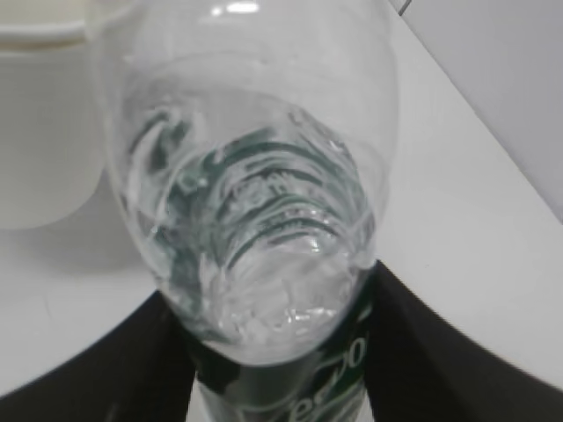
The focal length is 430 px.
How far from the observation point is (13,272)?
193 millimetres

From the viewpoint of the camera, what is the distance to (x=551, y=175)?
386 mm

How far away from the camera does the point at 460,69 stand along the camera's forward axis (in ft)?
1.465

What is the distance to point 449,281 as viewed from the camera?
0.976 ft

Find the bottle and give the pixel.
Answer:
(254,193)

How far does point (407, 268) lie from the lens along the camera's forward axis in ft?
0.946

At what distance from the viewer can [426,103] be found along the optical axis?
1.426 ft

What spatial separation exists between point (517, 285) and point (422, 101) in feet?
0.653

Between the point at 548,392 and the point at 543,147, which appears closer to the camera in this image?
the point at 548,392

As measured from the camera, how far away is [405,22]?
501 millimetres

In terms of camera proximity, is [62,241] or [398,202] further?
[398,202]

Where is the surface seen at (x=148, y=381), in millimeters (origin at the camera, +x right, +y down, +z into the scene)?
(-23, 31, 73)

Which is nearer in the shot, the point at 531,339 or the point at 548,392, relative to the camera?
the point at 548,392

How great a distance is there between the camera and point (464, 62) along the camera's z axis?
1.454 ft

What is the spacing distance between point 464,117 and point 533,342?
9.30 inches

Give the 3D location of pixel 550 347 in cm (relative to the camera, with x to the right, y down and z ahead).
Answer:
(18.2, 10.4, 29.7)

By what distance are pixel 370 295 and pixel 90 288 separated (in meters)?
0.149
